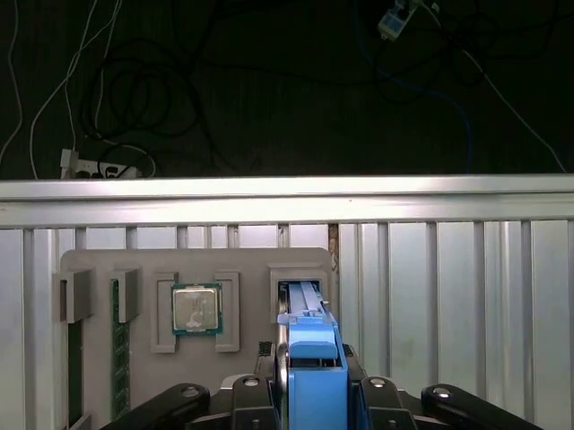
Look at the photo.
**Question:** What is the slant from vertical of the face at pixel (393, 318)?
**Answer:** Approximately 90°.

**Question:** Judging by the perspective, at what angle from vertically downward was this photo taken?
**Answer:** Approximately 2°.

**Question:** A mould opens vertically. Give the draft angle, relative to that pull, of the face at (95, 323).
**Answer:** Approximately 87°.

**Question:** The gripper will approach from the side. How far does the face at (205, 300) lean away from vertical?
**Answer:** Approximately 89°.

